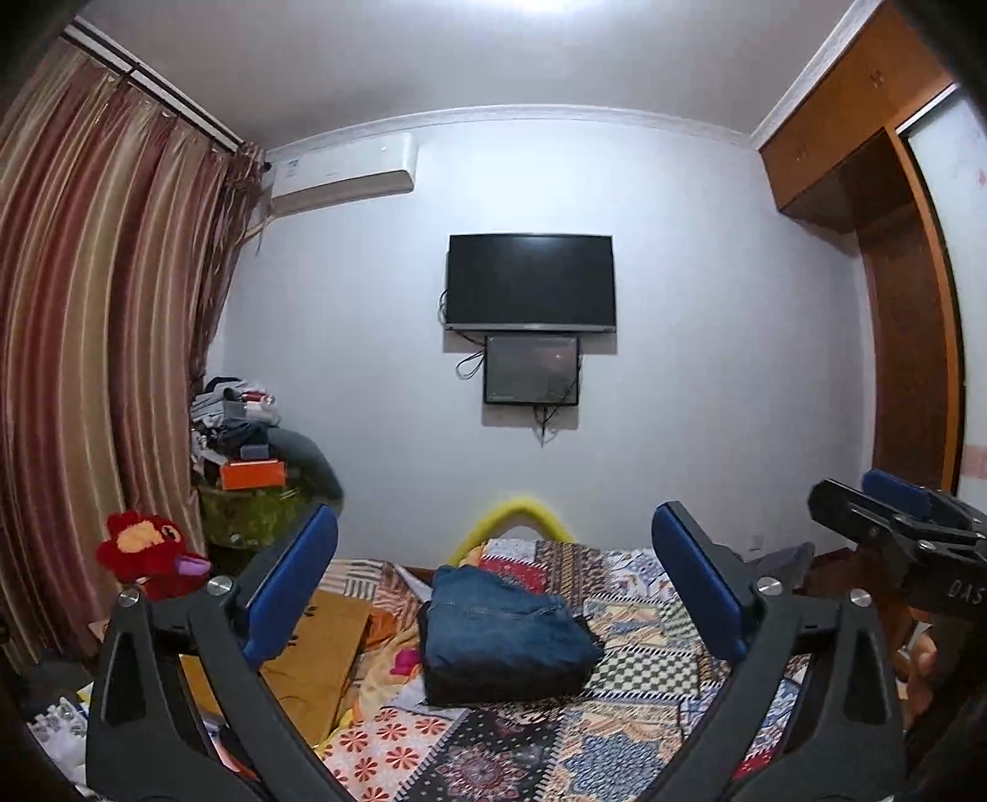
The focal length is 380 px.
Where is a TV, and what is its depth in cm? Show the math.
Position in the image: (505, 282)
Edge pixels: (446, 281), (614, 284)
Size in pixels = sqrt((614 - 446)^2 + (284 - 281)^2) = 168 px
Real size ≈ 70.8 cm
Depth = focal length * real size / size in pixels = 380 * 70.8 / 168 = 160.1 cm
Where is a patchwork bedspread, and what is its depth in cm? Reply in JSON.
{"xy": [652, 633], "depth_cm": 53.6}
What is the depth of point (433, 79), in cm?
131.0
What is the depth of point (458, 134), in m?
1.598
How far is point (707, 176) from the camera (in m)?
1.504
